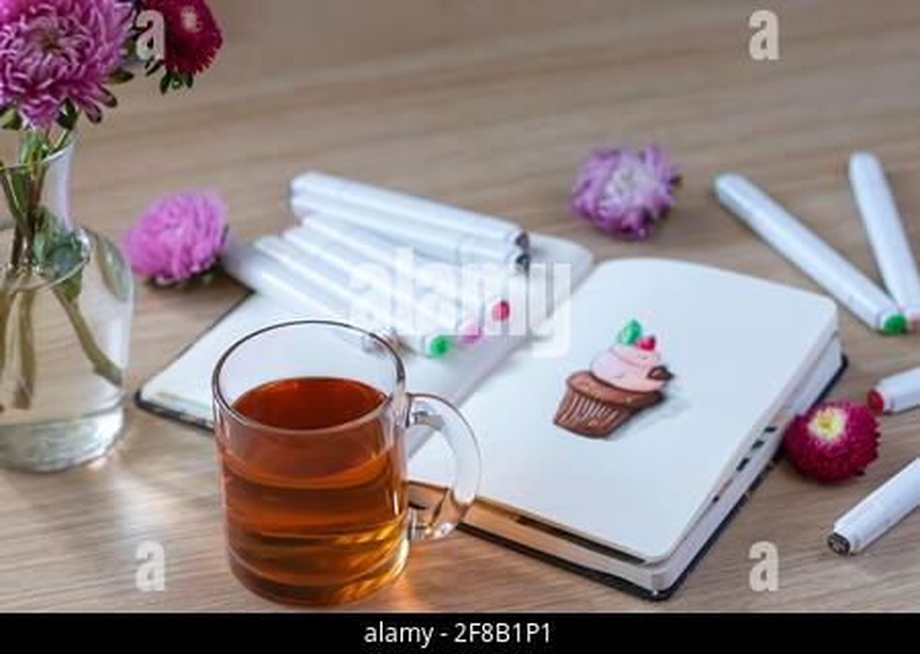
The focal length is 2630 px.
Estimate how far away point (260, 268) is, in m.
1.123
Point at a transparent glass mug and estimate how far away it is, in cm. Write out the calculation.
Pixel: (326, 462)
Edges: (303, 323), (350, 599)
Span in the image = √((350 − 303)² + (599 − 323)²) = 280 px
True span ≈ 10.2 cm
Depth = focal length × true span / span in the image = 2630 × 10.2 / 280 = 95.8 cm
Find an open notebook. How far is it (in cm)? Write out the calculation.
Pixel: (604, 409)
Edges: (144, 403), (818, 397)
Span in the image = √((818 − 144)² + (403 − 397)²) = 674 px
True span ≈ 26.6 cm
Depth = focal length × true span / span in the image = 2630 × 26.6 / 674 = 103.8 cm
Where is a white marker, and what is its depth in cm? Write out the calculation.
Pixel: (411, 209)
Edges: (295, 178), (528, 240)
Span in the image = √((528 − 295)² + (240 − 178)²) = 241 px
True span ≈ 10.5 cm
Depth = focal length × true span / span in the image = 2630 × 10.5 / 241 = 114.6 cm
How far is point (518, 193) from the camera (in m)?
1.209
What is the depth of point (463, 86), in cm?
130.4
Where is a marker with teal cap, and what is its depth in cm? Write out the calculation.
Pixel: (810, 254)
Edges: (718, 176), (904, 332)
Span in the image = √((904 − 718)² + (332 − 176)²) = 243 px
True span ≈ 10.5 cm
Depth = focal length × true span / span in the image = 2630 × 10.5 / 243 = 113.6 cm
